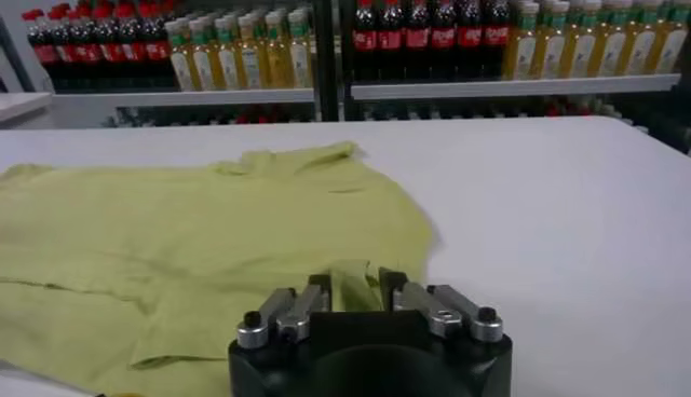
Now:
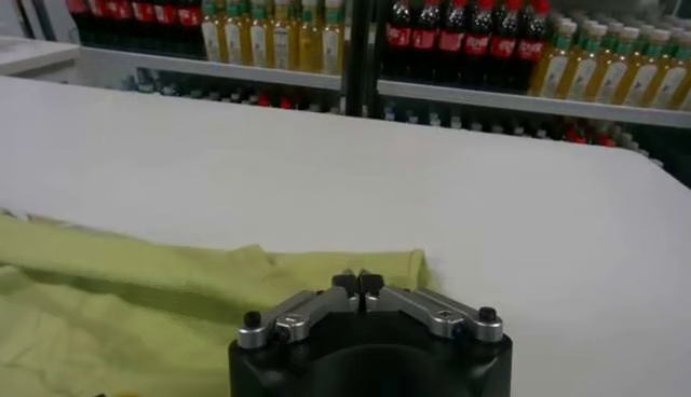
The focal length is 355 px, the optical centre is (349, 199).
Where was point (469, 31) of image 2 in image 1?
[434, 26]
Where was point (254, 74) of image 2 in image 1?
[229, 98]
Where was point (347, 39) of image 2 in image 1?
[313, 51]
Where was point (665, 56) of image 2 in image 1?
[632, 23]
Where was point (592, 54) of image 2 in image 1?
[559, 31]
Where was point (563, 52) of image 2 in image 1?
[530, 33]
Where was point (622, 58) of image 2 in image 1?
[589, 31]
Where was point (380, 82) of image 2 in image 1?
[354, 88]
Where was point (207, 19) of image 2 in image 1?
[176, 51]
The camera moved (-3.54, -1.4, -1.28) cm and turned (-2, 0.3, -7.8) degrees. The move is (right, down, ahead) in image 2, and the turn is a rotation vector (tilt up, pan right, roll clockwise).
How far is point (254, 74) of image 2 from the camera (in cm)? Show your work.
Same point in image 1: (229, 98)
Lens distortion: small
Corrected for the turn = (229, 98) rotated by (2, -0.3, 7.8) degrees = (241, 69)
Parallax in x = 241 − 254 = -13 px
Pixels from centre = 241 − 349 = -108 px
Depth = (focal length × move right − pixels from centre × move ahead) / parallax = (355 × (-3.54) − (-108) × (-1.28)) / (-13) = (-1256.7 − 138.24) / (-13) = -1394.94 / (-13) = 107.3 cm
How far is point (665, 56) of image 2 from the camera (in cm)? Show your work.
Same point in image 1: (632, 23)
Lens distortion: small
Corrected for the turn = (632, 23) rotated by (2, -0.3, 7.8) degrees = (656, 49)
Parallax in x = 656 − 665 = -9 px, too small to triangulate
Depth by eye ≈ 90.7 cm
